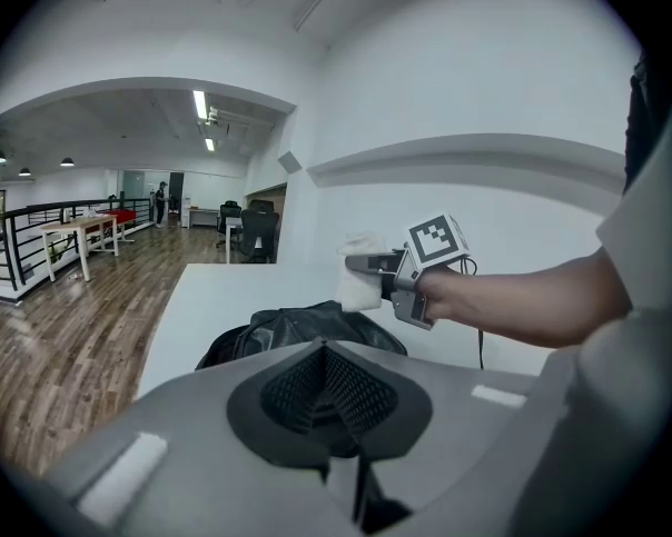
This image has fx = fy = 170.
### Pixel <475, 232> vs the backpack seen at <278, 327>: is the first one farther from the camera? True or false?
True.

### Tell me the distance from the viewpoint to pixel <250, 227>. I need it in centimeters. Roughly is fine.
Roughly 202 cm from the viewpoint.

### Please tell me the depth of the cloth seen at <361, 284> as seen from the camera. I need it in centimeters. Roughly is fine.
Its depth is about 30 cm.

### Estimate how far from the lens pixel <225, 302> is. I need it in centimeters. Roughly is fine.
Its depth is about 45 cm.

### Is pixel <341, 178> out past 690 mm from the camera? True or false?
True.

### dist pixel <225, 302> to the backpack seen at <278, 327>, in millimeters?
About 256 mm.

